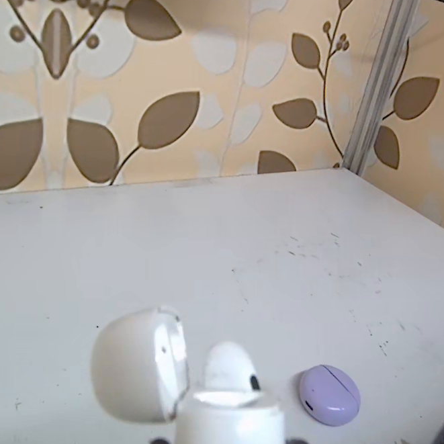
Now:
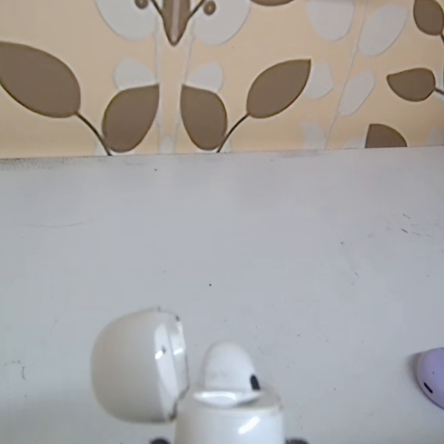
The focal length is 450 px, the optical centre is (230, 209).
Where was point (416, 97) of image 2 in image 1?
[301, 125]
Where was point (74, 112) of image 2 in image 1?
out of view
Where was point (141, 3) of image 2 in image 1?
[17, 36]
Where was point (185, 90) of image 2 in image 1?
[72, 123]
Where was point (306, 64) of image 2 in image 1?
[195, 95]
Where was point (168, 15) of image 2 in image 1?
[48, 48]
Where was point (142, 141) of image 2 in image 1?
[26, 177]
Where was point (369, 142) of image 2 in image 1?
[260, 168]
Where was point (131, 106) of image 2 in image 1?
[11, 141]
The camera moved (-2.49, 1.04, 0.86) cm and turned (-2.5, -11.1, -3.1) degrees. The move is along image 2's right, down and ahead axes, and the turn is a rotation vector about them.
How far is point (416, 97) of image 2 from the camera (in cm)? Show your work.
In image 1: (301, 125)
Lens distortion: small, but non-square pixels can throw off triangulation
Depth by eye ≈ 77.9 cm
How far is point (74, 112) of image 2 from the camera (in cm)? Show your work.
In image 1: out of view, so can't triangulate
Depth by eye ≈ 58.1 cm
